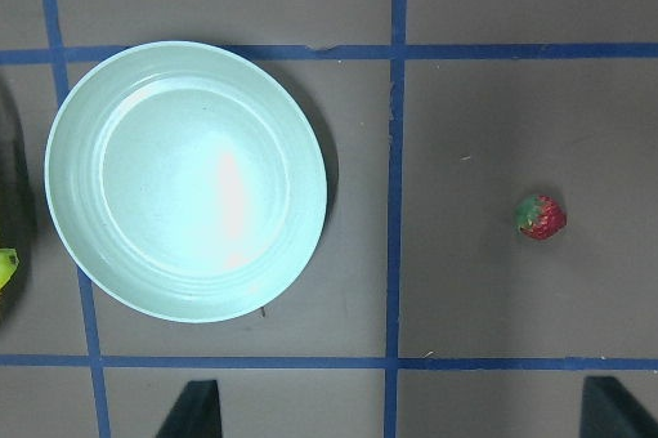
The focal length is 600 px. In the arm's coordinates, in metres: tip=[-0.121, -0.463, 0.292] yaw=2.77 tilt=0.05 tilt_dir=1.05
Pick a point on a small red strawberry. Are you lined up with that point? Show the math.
Small red strawberry: pixel (540, 217)
Going straight down, the gripper lands at: (384, 195)
Gap right in the image ~ 0.108 m
Gap up in the image ~ -0.012 m
Image right, in the arm's axes = (cos(yaw), sin(yaw)) = (cos(2.77), sin(2.77)) = (-0.932, 0.363)
Image up, in the arm's axes = (-sin(yaw), cos(yaw)) = (-0.363, -0.932)
Move = gap right * image right + gap up * image up = 0.108 * (-0.932, 0.363) + (-0.012) * (-0.363, -0.932) = (-0.096, 0.050) m
Target = tip + move = (-0.121, -0.463) + (-0.096, 0.050) = (-0.217, -0.413) m
Distance to move = sqrt((-0.096)**2 + 0.050**2) = 0.108 m
Lined up (within 0.02 m)? 0.108 >= 0.02, so no
